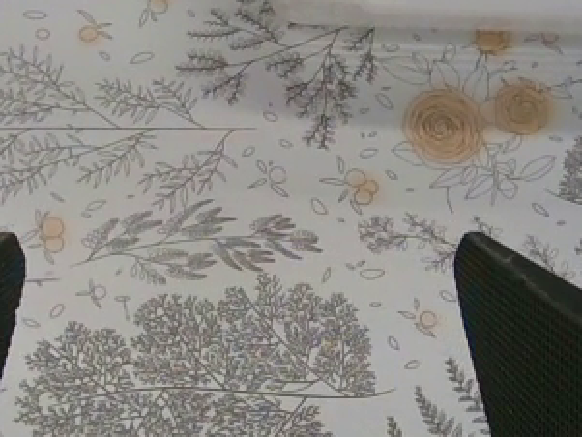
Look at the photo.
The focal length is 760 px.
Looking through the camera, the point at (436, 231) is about 361 mm away.
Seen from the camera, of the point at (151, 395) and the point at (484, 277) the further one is the point at (151, 395).
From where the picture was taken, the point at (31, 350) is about 330 mm away.
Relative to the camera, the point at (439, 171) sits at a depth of 367 mm.
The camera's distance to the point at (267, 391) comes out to 338 mm.
